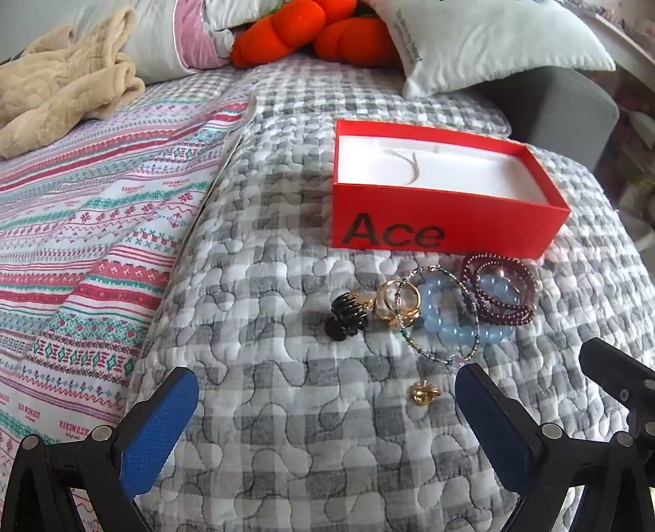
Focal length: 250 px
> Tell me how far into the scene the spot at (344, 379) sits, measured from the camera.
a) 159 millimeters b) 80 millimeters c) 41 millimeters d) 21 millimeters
a
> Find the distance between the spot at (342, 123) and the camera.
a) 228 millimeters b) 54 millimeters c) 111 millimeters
a
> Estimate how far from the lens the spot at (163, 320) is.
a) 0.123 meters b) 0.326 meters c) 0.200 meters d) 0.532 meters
c
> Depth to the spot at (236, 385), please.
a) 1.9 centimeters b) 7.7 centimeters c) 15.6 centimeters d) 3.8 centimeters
c
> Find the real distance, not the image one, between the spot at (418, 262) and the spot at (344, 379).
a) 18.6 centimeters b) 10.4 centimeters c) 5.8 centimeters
b
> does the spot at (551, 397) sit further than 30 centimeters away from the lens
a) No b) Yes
a
